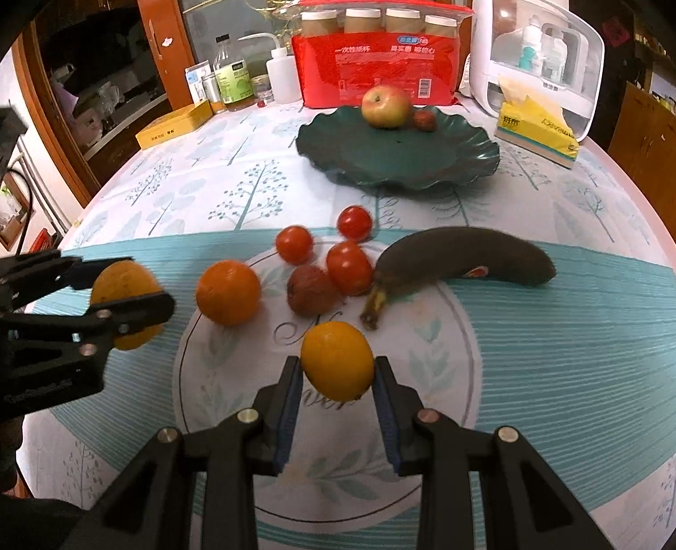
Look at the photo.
So is the small orange near x=338, y=361 further from the camera than 5.6 centimeters, would you say? (yes/no)
=> Yes
So is pixel x=495, y=438 further from the camera than 3 centimeters, would you say? (yes/no)
=> Yes
So is the green plate near x=447, y=164 further from the camera than 10 centimeters, would you say? (yes/no)
=> Yes
